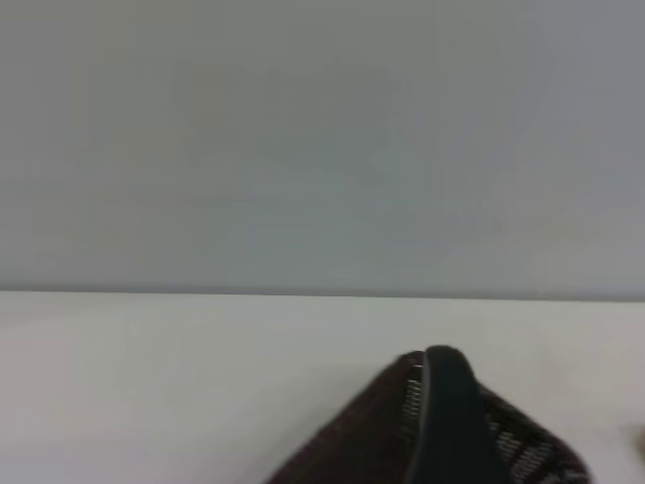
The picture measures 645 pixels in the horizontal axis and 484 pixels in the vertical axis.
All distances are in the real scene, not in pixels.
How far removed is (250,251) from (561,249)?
426mm

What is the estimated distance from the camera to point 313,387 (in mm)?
678

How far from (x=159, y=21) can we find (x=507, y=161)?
1.366 ft

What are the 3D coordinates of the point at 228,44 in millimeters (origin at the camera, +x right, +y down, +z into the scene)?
(-98, -198, 601)

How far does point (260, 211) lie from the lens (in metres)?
0.726

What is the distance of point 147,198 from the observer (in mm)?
697

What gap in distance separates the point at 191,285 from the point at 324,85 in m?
0.311

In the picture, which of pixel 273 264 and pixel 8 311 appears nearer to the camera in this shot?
pixel 8 311

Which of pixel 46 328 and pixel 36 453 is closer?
pixel 36 453

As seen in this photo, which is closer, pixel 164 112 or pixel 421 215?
pixel 164 112

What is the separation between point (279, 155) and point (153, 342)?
9.83 inches

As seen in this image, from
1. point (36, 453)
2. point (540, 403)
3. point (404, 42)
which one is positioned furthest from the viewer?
point (540, 403)

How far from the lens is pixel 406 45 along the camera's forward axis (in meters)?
0.626

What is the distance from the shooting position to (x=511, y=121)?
2.311 ft

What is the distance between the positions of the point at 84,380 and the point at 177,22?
0.364 m

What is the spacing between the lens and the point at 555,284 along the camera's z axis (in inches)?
35.33

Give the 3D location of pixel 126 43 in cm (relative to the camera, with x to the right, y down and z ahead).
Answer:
(-19.3, -19.5, 59.1)

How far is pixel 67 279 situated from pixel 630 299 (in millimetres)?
801

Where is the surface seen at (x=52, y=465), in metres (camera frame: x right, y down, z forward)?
(-0.244, 0.191, 0.550)

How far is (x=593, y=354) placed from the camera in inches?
32.17

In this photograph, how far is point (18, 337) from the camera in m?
0.658

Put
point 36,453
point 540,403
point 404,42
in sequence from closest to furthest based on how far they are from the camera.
point 36,453
point 404,42
point 540,403

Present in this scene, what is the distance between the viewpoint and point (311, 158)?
0.690m
